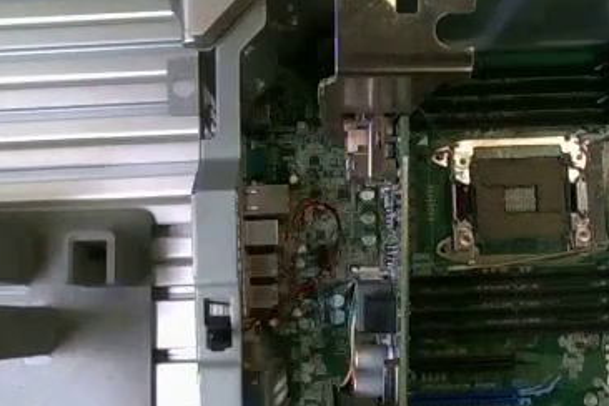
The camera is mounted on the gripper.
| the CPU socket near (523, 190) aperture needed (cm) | 8.5 |
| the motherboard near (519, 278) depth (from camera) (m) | 0.385 |
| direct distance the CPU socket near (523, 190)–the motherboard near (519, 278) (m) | 0.053 |
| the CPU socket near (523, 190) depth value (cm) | 38.9 |
